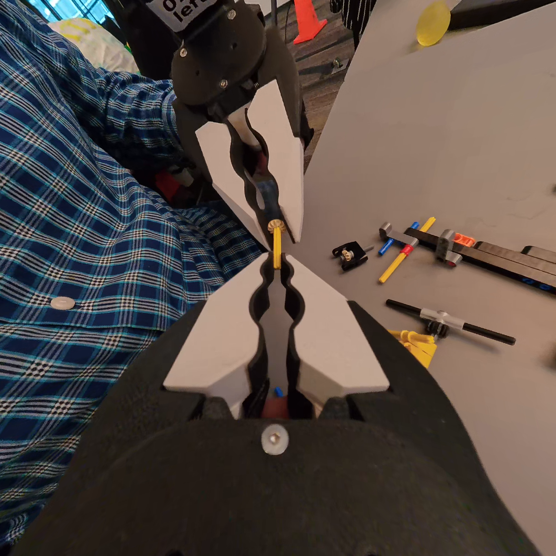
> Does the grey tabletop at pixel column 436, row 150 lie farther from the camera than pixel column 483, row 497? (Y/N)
Y.
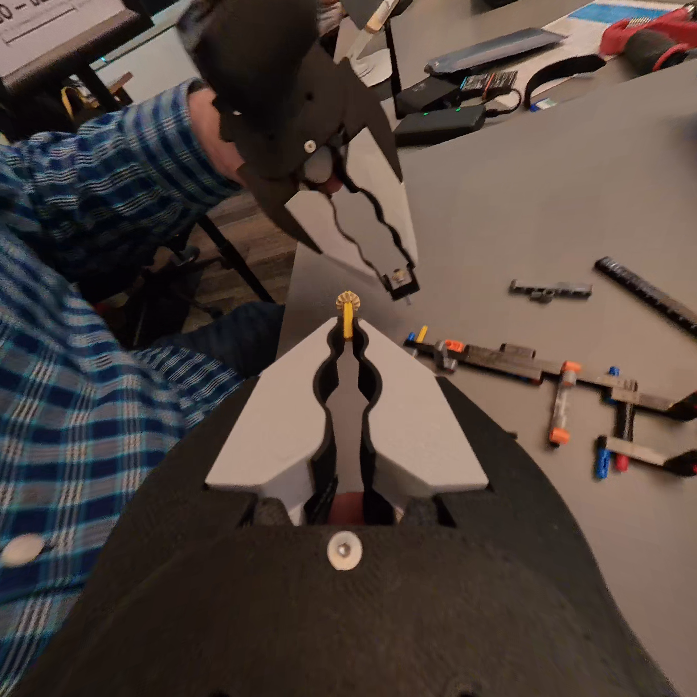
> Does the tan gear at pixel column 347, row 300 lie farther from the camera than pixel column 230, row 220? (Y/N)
N.
